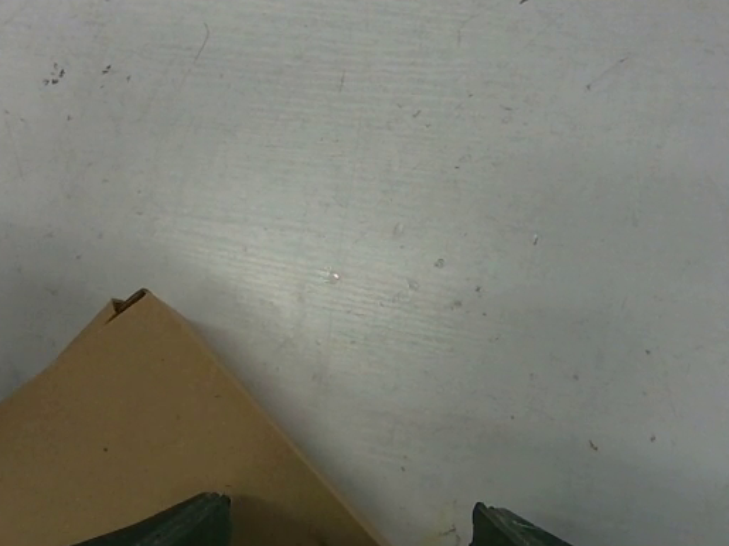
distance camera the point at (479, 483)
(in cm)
20.2 centimeters.

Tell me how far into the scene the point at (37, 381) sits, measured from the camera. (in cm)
16.0 centimeters.

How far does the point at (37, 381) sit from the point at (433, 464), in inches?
5.3 inches.

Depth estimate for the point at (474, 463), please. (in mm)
203 millimeters.

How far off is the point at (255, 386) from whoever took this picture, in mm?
218 millimeters.

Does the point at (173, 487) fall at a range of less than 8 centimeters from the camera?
No.

